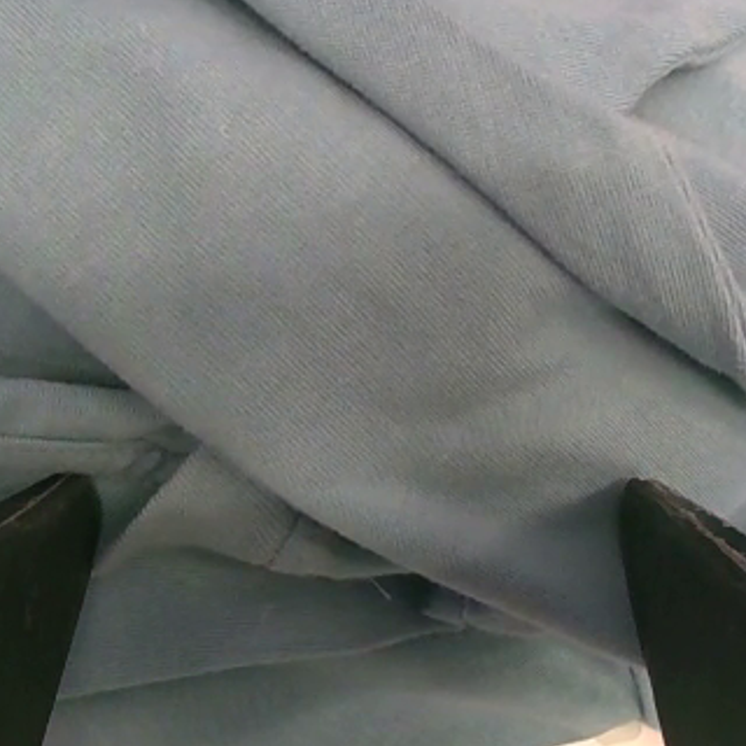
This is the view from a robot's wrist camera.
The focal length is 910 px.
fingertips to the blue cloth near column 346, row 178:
51 mm
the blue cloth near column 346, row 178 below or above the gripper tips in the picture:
above
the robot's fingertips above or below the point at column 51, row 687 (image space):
above
